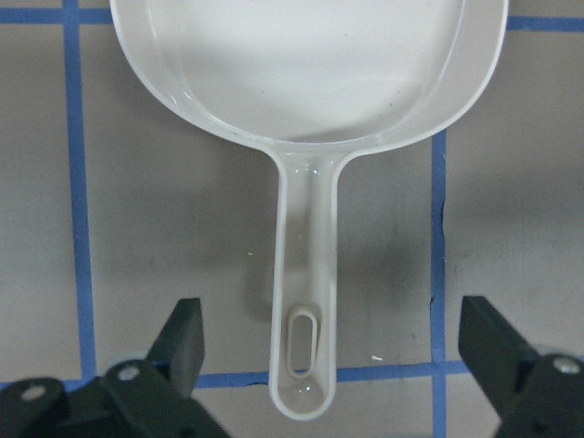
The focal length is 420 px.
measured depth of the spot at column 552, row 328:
11.9 inches
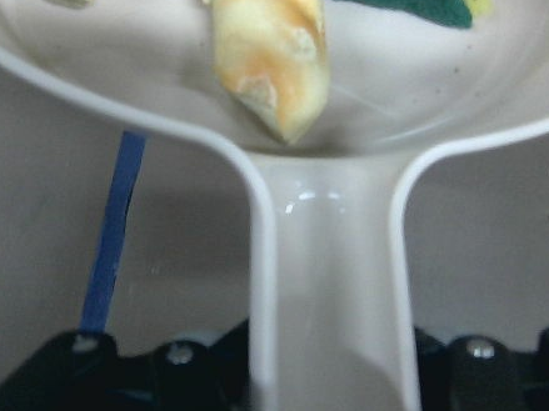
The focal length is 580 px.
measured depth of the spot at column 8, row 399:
3.7 inches
